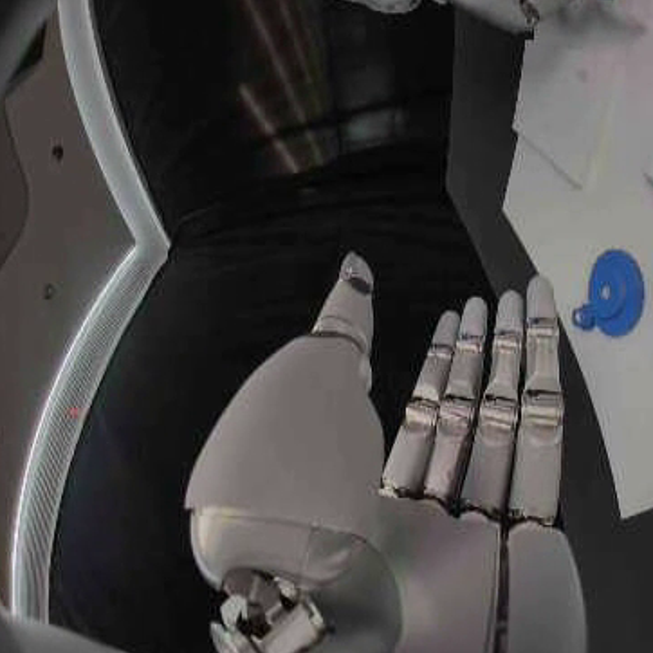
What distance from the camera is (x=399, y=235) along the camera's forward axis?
3.576ft

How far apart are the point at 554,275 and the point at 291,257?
1126 mm

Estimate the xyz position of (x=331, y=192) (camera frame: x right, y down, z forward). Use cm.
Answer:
(1.1, -57.8, 126.8)

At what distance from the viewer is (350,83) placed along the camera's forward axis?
2.876 ft

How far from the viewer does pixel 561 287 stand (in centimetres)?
17.0

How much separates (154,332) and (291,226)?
92.5 centimetres

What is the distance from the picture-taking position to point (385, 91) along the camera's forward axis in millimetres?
866

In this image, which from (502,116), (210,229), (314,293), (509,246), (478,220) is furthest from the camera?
(210,229)

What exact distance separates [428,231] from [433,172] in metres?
0.263

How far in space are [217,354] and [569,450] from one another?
3.737 feet

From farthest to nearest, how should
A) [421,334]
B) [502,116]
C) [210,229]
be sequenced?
[210,229] → [421,334] → [502,116]

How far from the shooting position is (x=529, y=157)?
0.609 ft

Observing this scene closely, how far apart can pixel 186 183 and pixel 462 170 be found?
153.3 cm

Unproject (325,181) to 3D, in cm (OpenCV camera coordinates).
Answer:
(-2.0, -61.0, 123.0)

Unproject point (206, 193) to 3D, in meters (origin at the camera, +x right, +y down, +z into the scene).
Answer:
(-0.749, -0.651, 1.381)

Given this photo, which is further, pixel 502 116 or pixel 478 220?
pixel 478 220

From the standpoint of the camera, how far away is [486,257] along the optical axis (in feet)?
1.223

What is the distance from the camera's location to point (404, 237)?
1.074m

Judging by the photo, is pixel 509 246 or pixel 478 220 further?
pixel 478 220

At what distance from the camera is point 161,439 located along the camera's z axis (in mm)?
906

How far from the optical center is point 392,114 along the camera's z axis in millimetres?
927

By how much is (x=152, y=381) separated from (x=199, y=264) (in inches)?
25.14

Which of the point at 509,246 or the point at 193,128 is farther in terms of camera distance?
the point at 193,128
